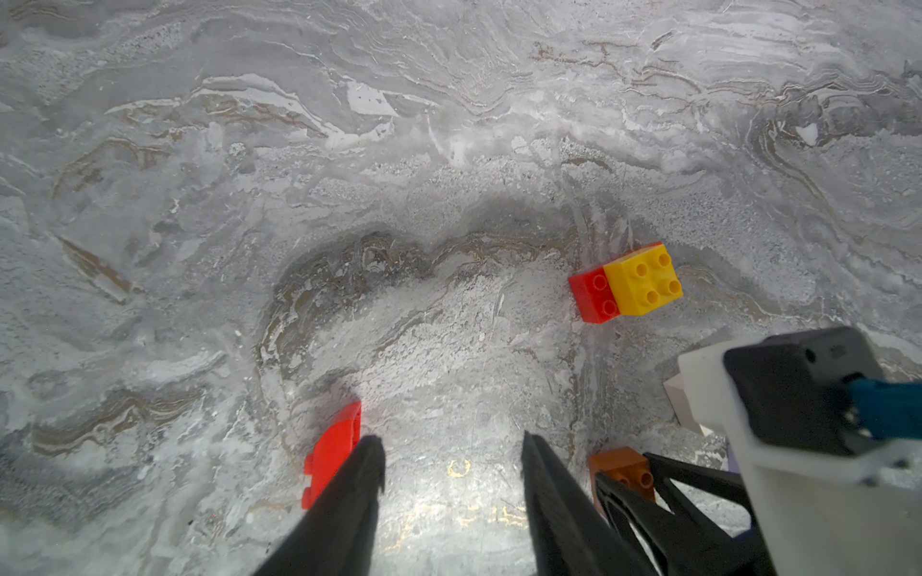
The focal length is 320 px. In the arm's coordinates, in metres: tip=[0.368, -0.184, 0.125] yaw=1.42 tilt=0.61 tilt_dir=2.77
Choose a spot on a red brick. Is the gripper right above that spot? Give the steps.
Red brick: at (332, 449)
Where the gripper would land: (427, 381)
Gap right in the picture ~ -0.051 m
Gap up in the picture ~ -0.025 m
Picture right, in the arm's axes = (cos(yaw), sin(yaw)) = (cos(1.42), sin(1.42)) = (0.150, 0.989)
Picture up, in the arm's axes = (-sin(yaw), cos(yaw)) = (-0.989, 0.150)
Move = gap right * picture right + gap up * picture up = -0.051 * (0.150, 0.989) + (-0.025) * (-0.989, 0.150) = (0.017, -0.054) m
Target = tip + move = (0.368, -0.184) + (0.017, -0.054) = (0.385, -0.238) m
Length of the move = sqrt(0.017**2 + (-0.054)**2) = 0.057 m
Lined up (within 0.02 m)? 0.057 >= 0.02, so no
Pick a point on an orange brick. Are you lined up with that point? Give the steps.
Orange brick: at (621, 468)
Where the gripper would land: (427, 381)
Gap right in the picture ~ 0.117 m
Gap up in the picture ~ -0.048 m
Picture right, in the arm's axes = (cos(yaw), sin(yaw)) = (cos(1.42), sin(1.42)) = (0.150, 0.989)
Picture up, in the arm's axes = (-sin(yaw), cos(yaw)) = (-0.989, 0.150)
Move = gap right * picture right + gap up * picture up = 0.117 * (0.150, 0.989) + (-0.048) * (-0.989, 0.150) = (0.065, 0.109) m
Target = tip + move = (0.368, -0.184) + (0.065, 0.109) = (0.433, -0.075) m
Length of the move = sqrt(0.065**2 + 0.109**2) = 0.127 m
Lined up (within 0.02 m)? 0.127 >= 0.02, so no
